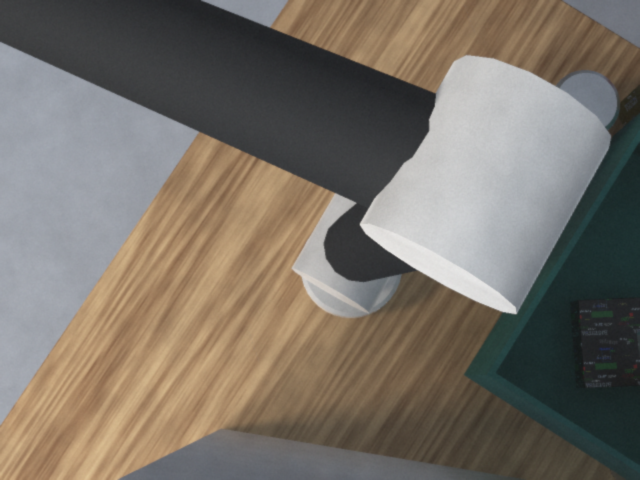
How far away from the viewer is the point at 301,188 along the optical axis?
1172 millimetres

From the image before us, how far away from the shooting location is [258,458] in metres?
0.857

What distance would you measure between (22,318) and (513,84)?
1.437 m

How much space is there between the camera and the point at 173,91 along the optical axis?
52.9 cm

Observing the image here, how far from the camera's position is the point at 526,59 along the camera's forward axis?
1.187m

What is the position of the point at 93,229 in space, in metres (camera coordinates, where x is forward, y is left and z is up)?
(1.789, 0.366, 0.017)

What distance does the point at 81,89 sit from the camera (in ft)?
5.961

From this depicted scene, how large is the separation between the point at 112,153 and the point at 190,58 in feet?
4.311

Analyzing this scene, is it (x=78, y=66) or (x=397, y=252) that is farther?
(x=78, y=66)

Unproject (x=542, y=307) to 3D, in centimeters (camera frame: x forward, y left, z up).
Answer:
(115.0, -23.1, -7.0)

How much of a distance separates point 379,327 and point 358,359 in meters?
0.040

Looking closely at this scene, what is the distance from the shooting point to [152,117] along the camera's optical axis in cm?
181.0

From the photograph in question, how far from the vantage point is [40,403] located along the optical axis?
1147mm

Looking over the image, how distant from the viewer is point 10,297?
1.776 metres

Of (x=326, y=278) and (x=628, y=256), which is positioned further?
(x=628, y=256)

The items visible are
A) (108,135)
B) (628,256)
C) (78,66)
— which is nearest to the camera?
(78,66)

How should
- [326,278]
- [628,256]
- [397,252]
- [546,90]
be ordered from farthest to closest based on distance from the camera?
[628,256]
[326,278]
[397,252]
[546,90]

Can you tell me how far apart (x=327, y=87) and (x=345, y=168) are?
0.123 ft

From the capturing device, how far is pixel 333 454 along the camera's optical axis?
103.6 cm

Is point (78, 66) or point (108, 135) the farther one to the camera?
point (108, 135)

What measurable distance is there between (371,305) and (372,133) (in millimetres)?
492

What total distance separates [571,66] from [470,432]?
1.324 feet

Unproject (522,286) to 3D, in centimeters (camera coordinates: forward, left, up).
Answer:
(46.9, -8.6, -2.0)
